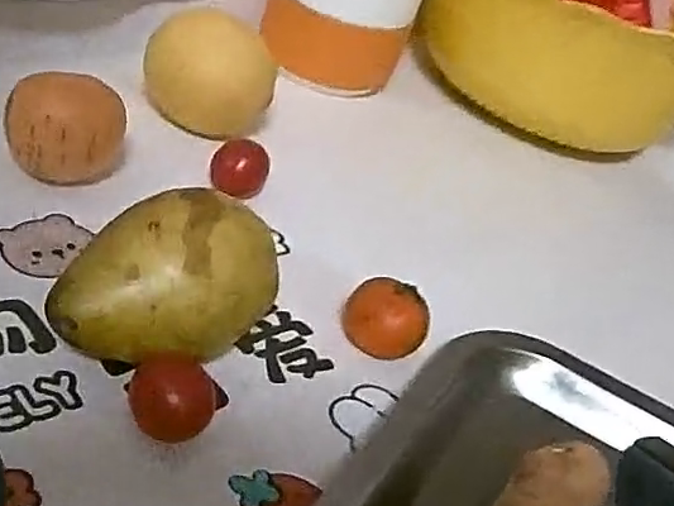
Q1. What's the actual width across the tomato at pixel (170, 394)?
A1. 1 inch

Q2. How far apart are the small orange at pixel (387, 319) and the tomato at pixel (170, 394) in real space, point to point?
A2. 4 inches

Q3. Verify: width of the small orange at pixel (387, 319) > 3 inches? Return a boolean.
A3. False

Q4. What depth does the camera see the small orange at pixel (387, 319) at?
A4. 13 inches

